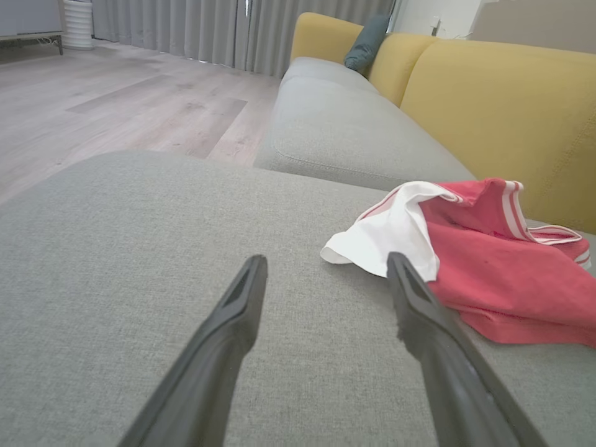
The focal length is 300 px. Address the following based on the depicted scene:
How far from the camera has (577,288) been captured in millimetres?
228

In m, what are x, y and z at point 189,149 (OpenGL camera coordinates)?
(-0.477, 0.324, -1.395)

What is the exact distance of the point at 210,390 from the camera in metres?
0.061

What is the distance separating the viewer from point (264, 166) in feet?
2.242

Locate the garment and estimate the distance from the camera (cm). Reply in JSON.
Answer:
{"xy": [506, 279], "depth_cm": 23.1}

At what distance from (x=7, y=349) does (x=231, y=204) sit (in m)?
0.218

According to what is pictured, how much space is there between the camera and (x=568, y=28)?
923mm

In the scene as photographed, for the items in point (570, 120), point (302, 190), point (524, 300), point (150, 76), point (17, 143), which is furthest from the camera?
point (150, 76)

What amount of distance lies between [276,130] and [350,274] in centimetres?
55.9

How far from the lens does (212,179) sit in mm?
406

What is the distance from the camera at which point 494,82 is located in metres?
0.821

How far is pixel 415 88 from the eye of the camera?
1389 millimetres

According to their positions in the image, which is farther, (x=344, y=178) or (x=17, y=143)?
(x=17, y=143)

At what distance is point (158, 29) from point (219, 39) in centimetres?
63.6

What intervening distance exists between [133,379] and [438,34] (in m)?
2.443

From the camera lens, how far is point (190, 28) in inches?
130.98

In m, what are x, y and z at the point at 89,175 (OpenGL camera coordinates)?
(-0.248, 0.057, -0.381)

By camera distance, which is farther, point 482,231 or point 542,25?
point 542,25
